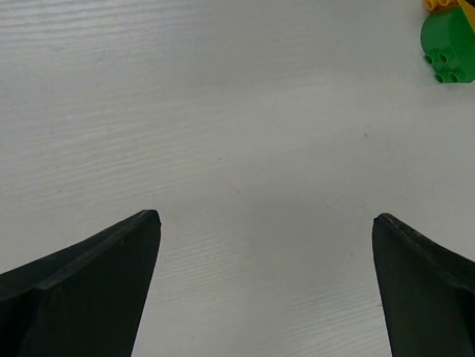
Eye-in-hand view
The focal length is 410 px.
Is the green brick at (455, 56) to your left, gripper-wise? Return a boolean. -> False
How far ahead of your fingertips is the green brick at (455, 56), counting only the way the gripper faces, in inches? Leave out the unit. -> 5.7
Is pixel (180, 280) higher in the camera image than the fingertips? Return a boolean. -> False
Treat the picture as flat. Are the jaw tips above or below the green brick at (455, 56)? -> Below
